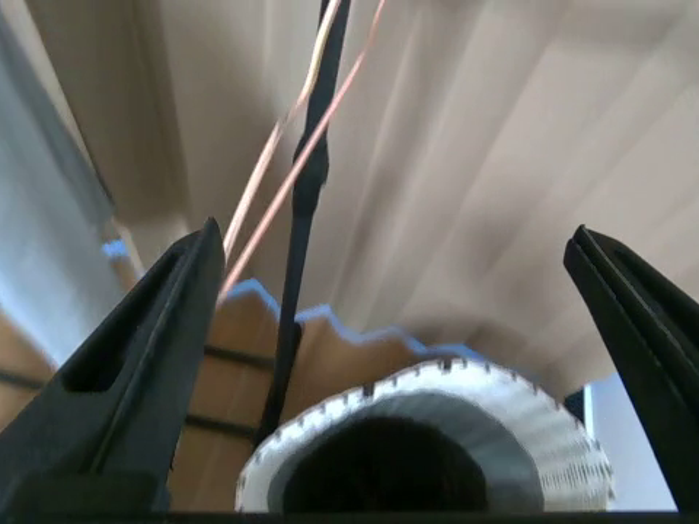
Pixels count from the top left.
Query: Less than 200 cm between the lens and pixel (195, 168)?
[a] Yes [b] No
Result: a
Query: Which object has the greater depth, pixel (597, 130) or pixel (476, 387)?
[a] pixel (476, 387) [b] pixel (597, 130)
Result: a
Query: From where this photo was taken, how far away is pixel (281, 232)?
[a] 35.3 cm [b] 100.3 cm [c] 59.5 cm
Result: b
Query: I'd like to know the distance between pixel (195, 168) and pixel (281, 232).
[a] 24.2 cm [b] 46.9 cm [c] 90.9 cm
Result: a
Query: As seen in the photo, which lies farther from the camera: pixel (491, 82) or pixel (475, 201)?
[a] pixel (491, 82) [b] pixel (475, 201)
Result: b
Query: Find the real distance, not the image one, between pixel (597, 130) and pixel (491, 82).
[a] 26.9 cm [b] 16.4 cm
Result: b
